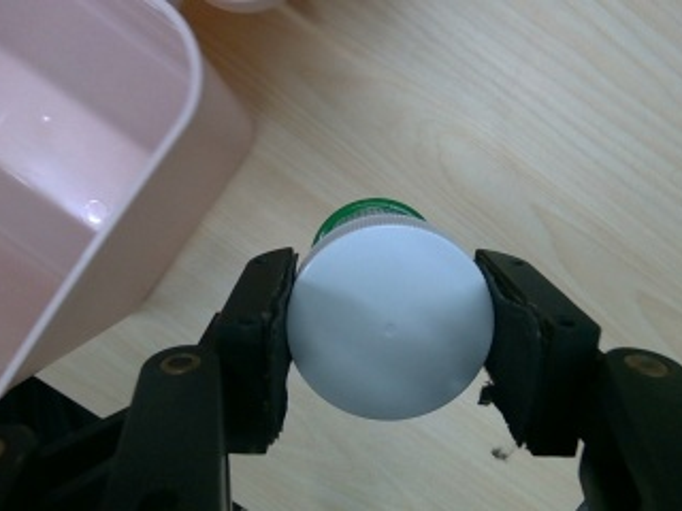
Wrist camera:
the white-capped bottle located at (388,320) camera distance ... 0.086 m
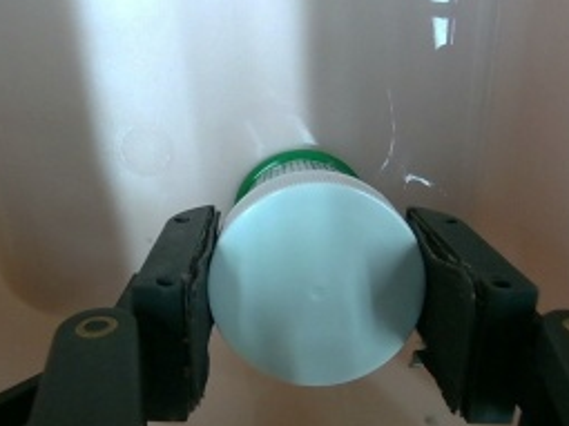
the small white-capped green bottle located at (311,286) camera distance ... 0.081 m
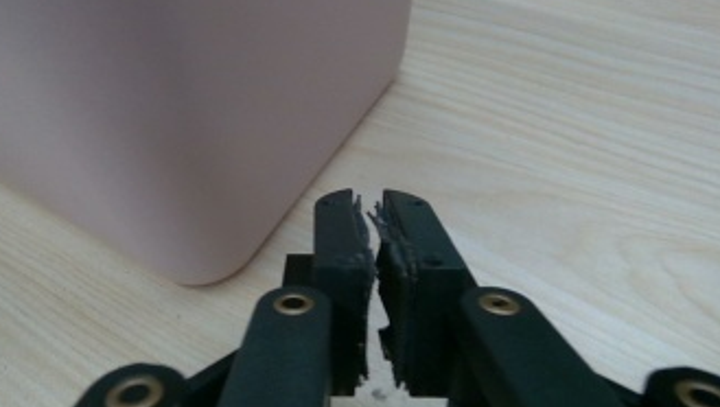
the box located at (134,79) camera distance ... 0.089 m
